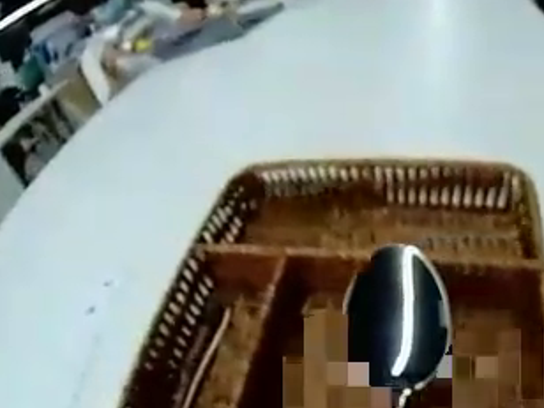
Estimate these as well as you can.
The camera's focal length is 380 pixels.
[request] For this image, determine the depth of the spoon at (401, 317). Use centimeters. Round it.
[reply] 13
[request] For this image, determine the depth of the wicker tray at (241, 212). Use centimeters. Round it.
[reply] 35
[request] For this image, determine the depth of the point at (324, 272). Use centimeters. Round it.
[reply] 25
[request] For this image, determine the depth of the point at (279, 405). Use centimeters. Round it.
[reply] 21
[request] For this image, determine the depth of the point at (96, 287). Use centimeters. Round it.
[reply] 39
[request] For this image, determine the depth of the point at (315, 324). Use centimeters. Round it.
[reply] 25
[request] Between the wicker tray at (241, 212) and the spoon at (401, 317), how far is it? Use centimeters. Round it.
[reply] 23
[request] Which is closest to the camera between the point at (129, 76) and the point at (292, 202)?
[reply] point at (292, 202)
